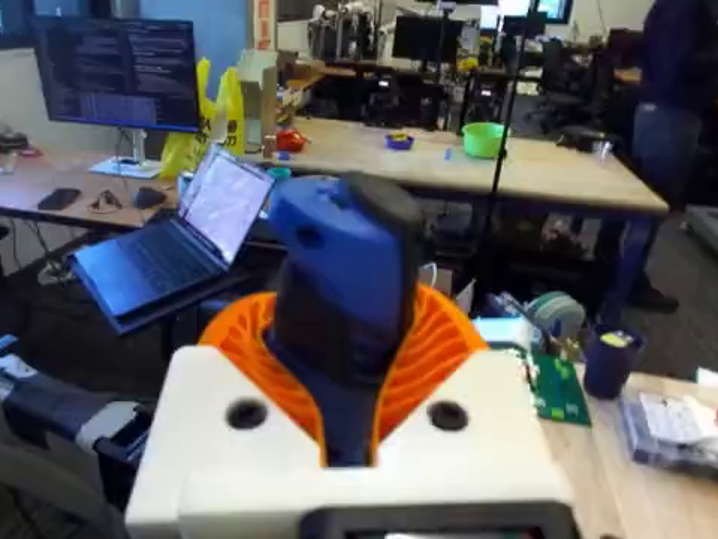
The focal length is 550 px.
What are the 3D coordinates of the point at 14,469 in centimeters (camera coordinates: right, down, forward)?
(-32.4, 18.8, 50.1)

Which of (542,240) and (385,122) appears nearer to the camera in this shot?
(542,240)

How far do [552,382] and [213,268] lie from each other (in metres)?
0.67

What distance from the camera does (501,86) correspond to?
3.25m

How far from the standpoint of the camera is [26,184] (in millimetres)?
1803

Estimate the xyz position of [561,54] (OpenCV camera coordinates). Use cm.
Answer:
(258.4, -275.3, 710.0)

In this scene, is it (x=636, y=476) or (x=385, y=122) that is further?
(x=385, y=122)

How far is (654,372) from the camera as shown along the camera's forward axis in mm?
2405

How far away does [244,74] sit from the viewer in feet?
7.58

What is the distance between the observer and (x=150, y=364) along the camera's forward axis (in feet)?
7.31

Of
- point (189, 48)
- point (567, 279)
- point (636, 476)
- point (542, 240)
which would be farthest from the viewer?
point (542, 240)

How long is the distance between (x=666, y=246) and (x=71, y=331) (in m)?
3.52

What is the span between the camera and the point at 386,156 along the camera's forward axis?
8.081 ft

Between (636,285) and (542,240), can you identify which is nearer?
(542,240)

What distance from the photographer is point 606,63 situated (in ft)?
20.56

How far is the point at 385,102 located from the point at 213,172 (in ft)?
6.13

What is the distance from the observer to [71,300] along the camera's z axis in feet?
8.62

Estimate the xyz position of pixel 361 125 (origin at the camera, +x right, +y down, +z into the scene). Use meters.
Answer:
(0.010, -0.794, 2.997)

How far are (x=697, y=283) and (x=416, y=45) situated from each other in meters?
3.31

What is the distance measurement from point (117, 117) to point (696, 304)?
2.93 meters

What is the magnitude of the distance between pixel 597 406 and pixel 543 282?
155.2 cm

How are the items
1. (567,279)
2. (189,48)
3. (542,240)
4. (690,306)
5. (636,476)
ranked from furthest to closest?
(690,306) → (542,240) → (567,279) → (189,48) → (636,476)

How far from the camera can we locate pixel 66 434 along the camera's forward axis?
445mm
